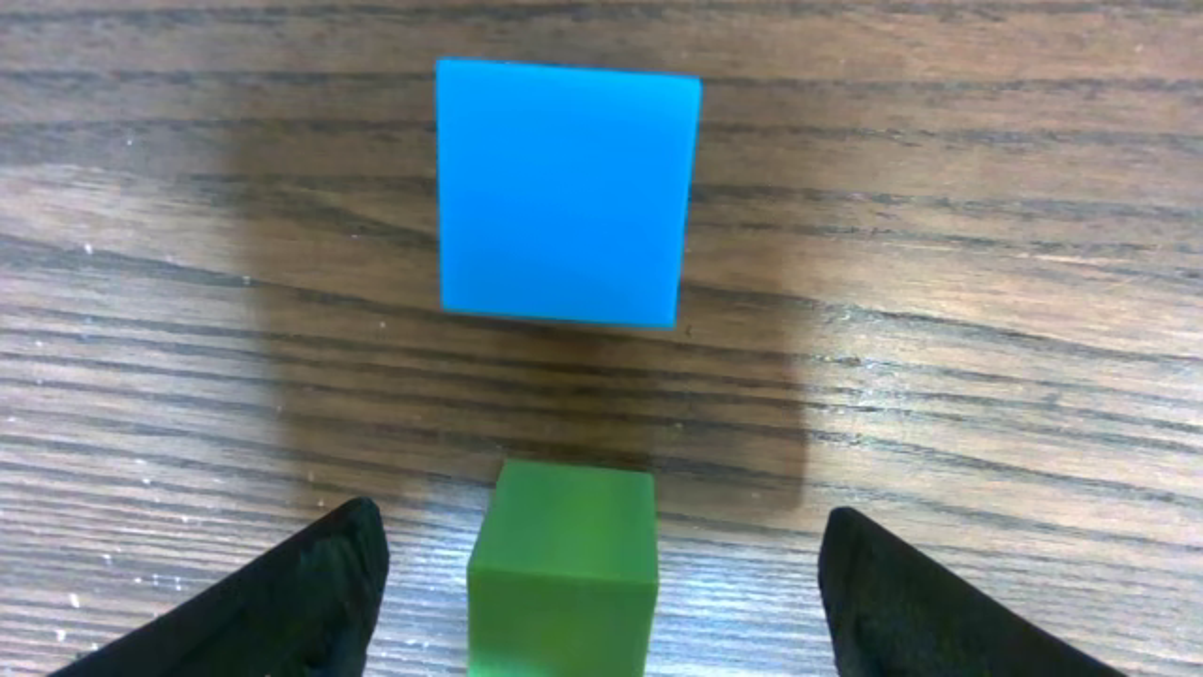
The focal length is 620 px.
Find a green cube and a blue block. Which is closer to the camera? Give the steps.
Green cube: at (561, 566), depth ≈ 8.2 cm
Blue block: at (566, 140), depth ≈ 6.2 cm
Compare the depths: 6.2 < 8.2
Closer to the camera: blue block
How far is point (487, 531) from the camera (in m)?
0.088
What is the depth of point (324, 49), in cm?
8.5
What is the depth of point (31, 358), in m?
0.103
